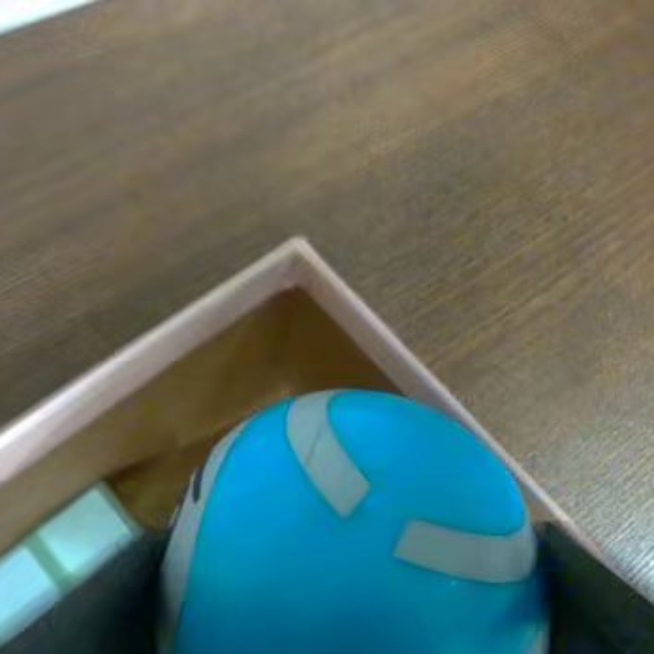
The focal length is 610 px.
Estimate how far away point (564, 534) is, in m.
0.086
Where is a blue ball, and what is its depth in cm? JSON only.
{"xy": [348, 560], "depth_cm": 7.5}
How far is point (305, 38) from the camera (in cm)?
29.8
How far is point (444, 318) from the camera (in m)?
0.243
